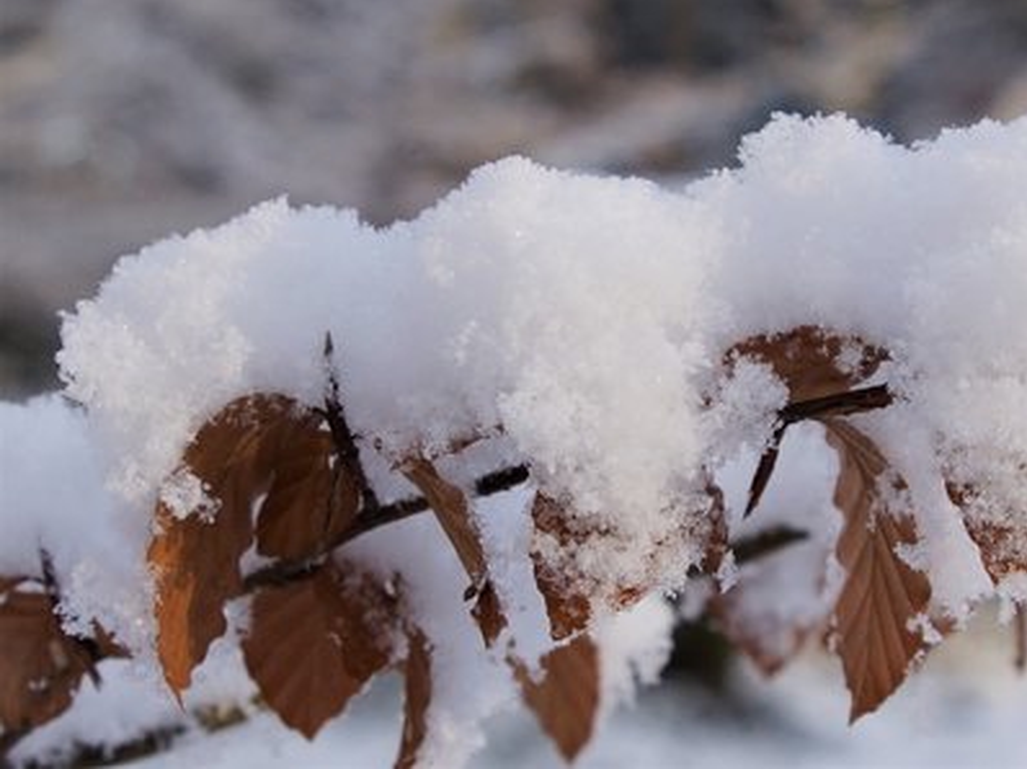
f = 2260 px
From the camera, how far is the brown dried leaf at column 873, row 576? Report lengths in inches.
Answer:
17.3in.
